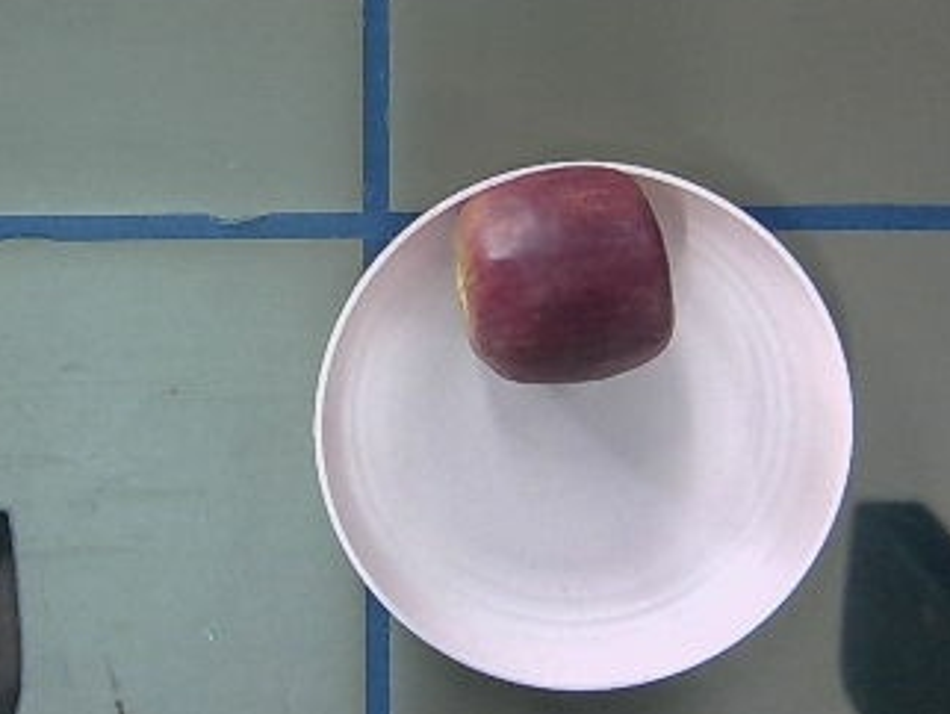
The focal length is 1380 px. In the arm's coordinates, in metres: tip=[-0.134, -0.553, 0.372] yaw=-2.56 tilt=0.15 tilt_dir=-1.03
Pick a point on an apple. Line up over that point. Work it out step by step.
Apple: at (562, 267)
Spot straight below the gripper: (378, 266)
Gap right in the image ≈ 0.059 m
Gap up in the image ≈ 0.004 m
Image right, in the arm's axes = (cos(yaw), sin(yaw)) = (cos(-2.56), sin(-2.56)) = (-0.836, -0.549)
Image up, in the arm's axes = (-sin(yaw), cos(yaw)) = (0.549, -0.836)
Move = gap right × image right + gap up × image up = 0.059 × (-0.836, -0.549) + 0.004 × (0.549, -0.836) = (-0.047, -0.036) m
Goal = tip + move = (-0.134, -0.553) + (-0.047, -0.036) = (-0.181, -0.589) m
Distance to move = √((-0.047)² + (-0.036)²) = 0.059 m
Lined up before moving (within 0.02 m)? 0.059 ≥ 0.02, so no
